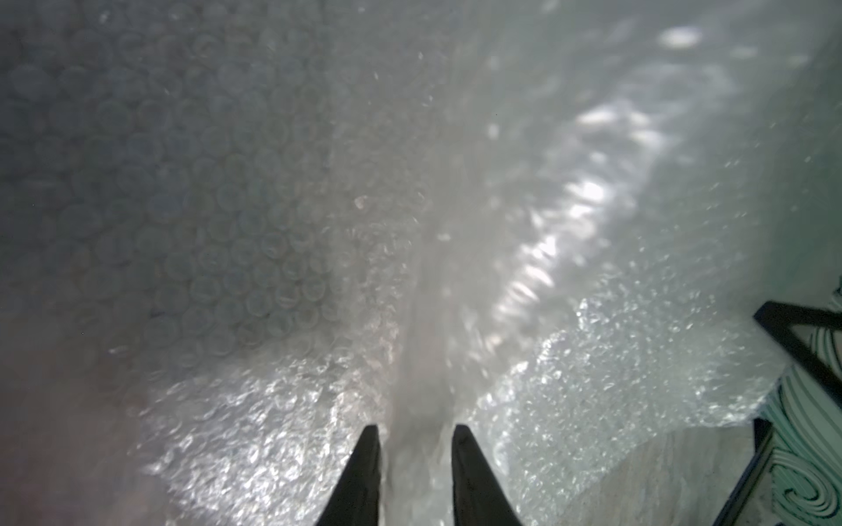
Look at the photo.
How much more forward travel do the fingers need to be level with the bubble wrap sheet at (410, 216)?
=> 7.0cm
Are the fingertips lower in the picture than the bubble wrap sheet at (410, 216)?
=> yes
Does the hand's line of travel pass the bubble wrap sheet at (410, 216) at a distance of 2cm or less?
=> no
